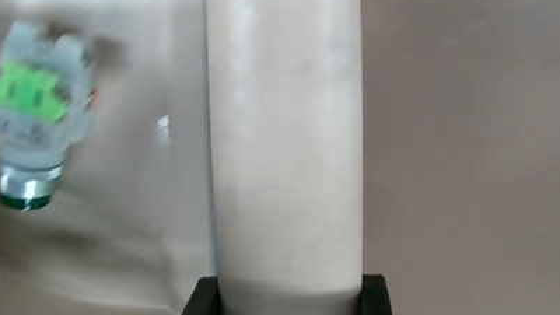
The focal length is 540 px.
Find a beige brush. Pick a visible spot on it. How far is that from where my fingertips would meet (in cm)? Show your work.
Where the fingertips would meet: at (291, 303), depth ~ 16.4 cm
Beige brush: at (284, 132), depth ~ 13.2 cm
Ahead = object depth - fingertip depth = 13.2 - 16.4 = -3.2 cm
Right of the fingertips ~ 0.1 cm
Down from the fingertips ~ -5.3 cm
Distance = sqrt(ahead**2 + right**2 + down**2) = sqrt((-3.2)**2 + 0.1**2 + (-5.3)**2) = 6.2 cm
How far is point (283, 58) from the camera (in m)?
0.131
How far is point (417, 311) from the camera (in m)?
0.267
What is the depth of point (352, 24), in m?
0.136
